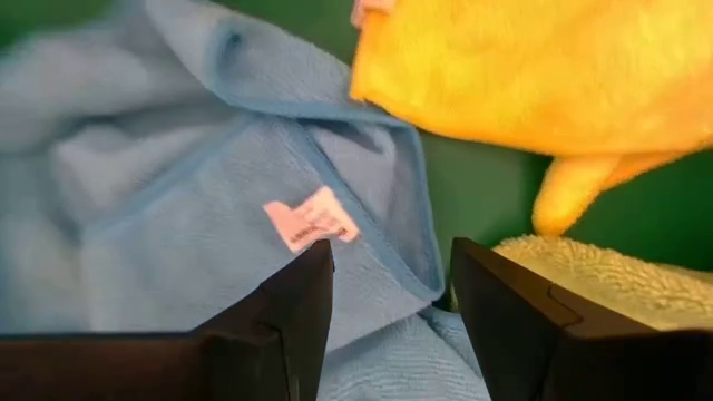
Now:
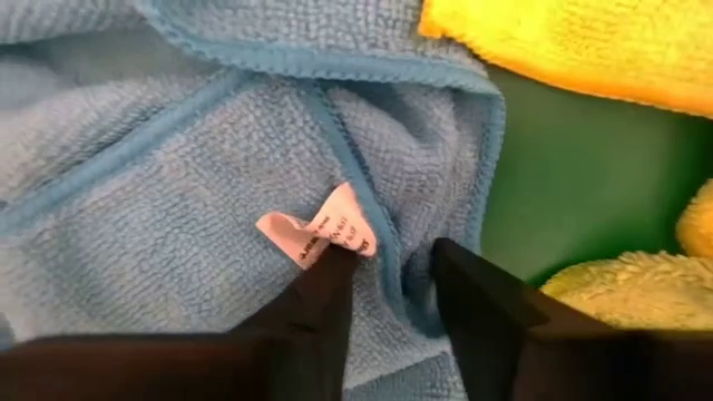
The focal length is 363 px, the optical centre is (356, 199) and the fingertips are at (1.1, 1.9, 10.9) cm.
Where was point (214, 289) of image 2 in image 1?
[232, 269]
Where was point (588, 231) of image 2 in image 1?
[483, 226]
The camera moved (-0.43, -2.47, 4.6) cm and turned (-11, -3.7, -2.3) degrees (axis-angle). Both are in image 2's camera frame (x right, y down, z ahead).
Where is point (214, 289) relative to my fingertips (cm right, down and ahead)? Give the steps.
In image 1: (232, 269)
Lens distortion: small
Without the rotation = (232, 269) rotated by (11, 3.7, 2.3) degrees = (258, 193)
Disparity in y = 193 - 289 = -96 px
Pixels from centre = 193 - 199 = -6 px
Depth = (focal length * move down - pixels from centre * move ahead) / disparity = (363 * (-2.47) - (-6) * 4.6) / (-96) = (-896.61 - (-27.6)) / (-96) = -869.01 / (-96) = 9.1 cm
Right of the camera = (x - centre x) * depth / focal length = (214 - 356) * 9.1 / 363 = -3.6 cm
Down from the camera = (y - centre y) * depth / focal length = (289 - 199) * 9.1 / 363 = 2.3 cm
Offset = (right, down, depth) - fingertips = (-3.6, 2.3, 9.1) - (1.1, 1.9, 10.9) = (-4.7, 0.4, -1.8) cm
Between the fingers? maybe
